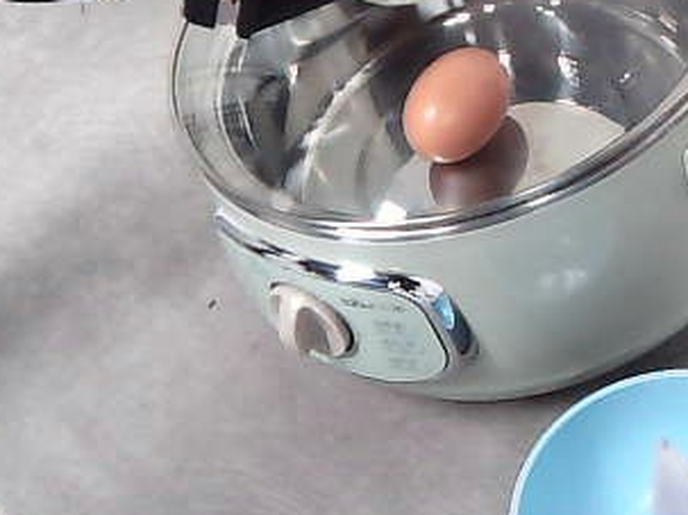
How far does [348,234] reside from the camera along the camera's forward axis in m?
0.362

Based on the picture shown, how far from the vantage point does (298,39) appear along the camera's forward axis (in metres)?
0.475

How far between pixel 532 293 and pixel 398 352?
59mm

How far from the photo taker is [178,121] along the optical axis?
427 mm

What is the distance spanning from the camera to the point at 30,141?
2.263ft

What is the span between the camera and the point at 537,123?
511mm

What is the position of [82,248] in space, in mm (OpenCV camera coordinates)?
(-156, -5, 609)

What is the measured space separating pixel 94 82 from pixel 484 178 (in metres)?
0.342

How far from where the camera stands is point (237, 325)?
534 mm

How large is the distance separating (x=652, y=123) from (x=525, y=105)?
0.573 feet

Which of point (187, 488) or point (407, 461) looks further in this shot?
point (187, 488)

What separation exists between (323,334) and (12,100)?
418 mm

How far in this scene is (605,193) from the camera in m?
0.347

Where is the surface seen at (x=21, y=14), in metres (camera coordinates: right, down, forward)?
(-0.249, -0.187, 0.791)

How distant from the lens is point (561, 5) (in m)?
0.488

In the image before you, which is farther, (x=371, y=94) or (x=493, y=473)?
(x=371, y=94)

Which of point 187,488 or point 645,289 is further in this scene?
point 187,488

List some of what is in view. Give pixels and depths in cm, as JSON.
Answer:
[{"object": "lid", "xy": [480, 21], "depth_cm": 50.0}, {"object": "egg", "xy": [457, 103], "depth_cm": 45.3}]
